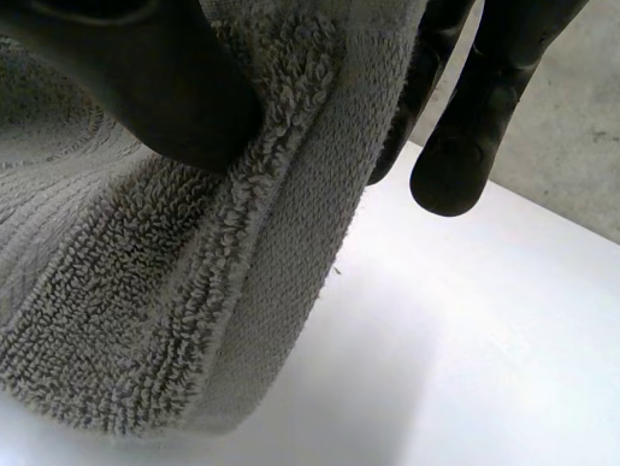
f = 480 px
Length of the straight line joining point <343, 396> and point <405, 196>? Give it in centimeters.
About 27.6 cm apart.
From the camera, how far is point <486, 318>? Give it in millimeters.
338 mm or so.
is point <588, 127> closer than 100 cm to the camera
Yes.
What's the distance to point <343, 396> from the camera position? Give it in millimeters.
It's about 242 mm away.
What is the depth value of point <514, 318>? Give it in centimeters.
Looks like 35.0 cm.
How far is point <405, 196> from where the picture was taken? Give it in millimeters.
479 mm, roughly.
